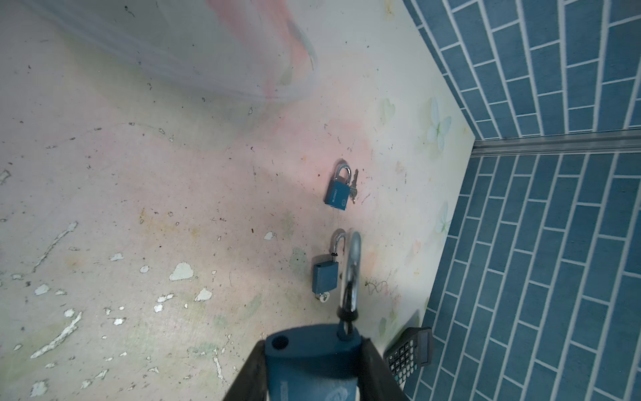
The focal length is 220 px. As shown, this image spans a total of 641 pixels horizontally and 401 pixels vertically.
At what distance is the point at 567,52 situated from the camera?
368mm

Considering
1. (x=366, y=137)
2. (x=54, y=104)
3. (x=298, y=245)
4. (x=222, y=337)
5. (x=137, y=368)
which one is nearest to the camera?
(x=54, y=104)

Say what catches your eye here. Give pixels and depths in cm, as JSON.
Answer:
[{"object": "shut lock", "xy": [337, 189], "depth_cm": 32.8}, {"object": "calculator", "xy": [409, 358], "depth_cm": 55.1}]

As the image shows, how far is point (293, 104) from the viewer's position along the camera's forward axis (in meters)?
0.277

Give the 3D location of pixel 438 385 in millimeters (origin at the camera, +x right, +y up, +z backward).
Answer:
(352, -427, -618)

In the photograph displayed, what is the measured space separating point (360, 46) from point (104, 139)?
32.9 centimetres

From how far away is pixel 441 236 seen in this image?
1.997ft

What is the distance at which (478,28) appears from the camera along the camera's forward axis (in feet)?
1.236

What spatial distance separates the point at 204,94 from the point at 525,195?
2.481 feet

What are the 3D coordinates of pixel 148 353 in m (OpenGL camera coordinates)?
(-0.164, -0.125, -0.225)

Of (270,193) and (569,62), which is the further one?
(569,62)

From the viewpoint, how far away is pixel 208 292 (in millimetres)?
251

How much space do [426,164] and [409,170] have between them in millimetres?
67

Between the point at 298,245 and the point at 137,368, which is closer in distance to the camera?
the point at 137,368

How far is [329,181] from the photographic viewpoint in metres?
0.333

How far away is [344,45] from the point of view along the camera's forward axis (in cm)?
31.1

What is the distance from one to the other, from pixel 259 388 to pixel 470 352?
0.725m

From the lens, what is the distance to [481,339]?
0.575 metres
